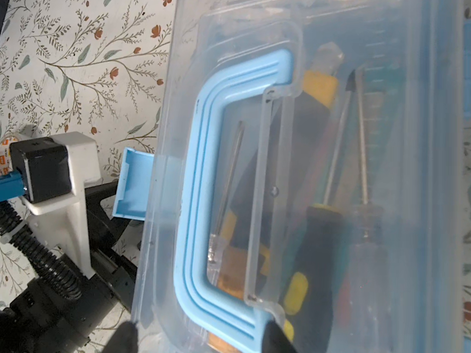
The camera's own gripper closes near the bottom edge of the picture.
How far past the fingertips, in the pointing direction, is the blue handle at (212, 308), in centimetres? 3.5 cm
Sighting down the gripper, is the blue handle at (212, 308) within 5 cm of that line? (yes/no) yes
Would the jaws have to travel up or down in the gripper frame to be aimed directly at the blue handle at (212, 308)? down
